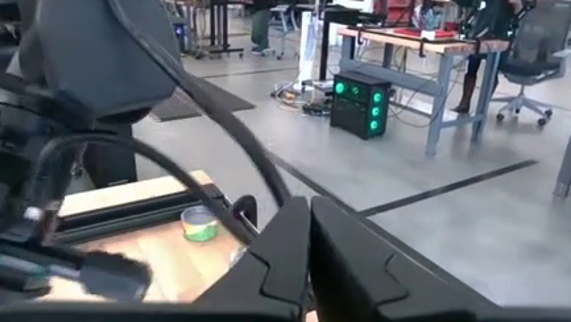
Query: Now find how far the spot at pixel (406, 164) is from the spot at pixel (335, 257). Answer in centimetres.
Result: Approx. 333.3 centimetres
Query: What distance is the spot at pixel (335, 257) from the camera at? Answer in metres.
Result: Approx. 0.082 metres
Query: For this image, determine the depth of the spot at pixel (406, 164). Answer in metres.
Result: Approx. 3.290 metres
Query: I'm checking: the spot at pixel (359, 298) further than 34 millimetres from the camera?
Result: Yes
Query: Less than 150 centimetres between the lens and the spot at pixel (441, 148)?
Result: No
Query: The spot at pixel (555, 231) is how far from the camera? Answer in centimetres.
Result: Approx. 244.9 centimetres
